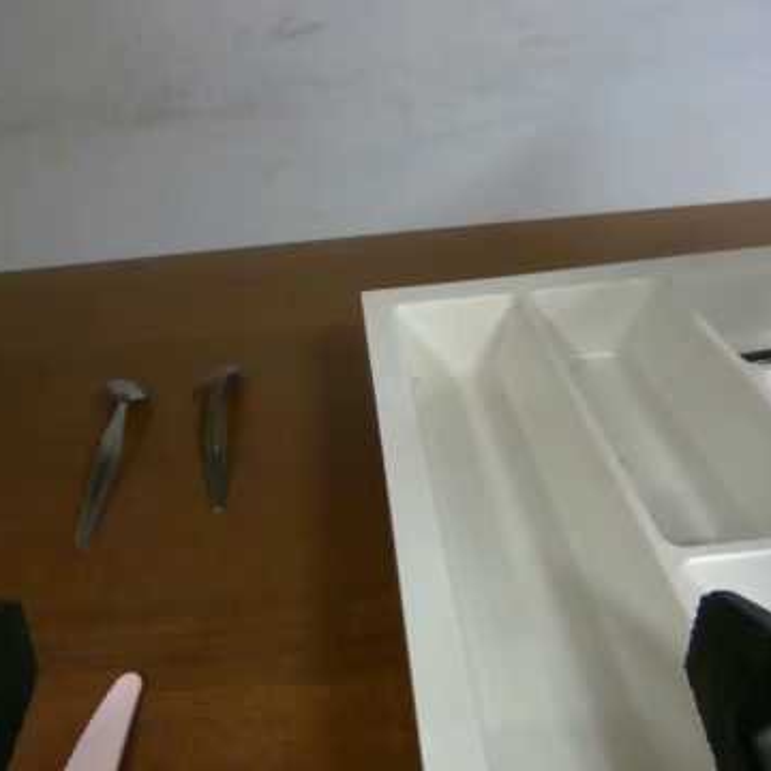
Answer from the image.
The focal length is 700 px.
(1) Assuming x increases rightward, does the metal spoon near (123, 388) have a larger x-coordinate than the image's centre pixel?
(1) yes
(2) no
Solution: (2) no
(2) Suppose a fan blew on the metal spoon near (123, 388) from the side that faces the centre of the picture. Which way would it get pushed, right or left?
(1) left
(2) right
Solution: (1) left
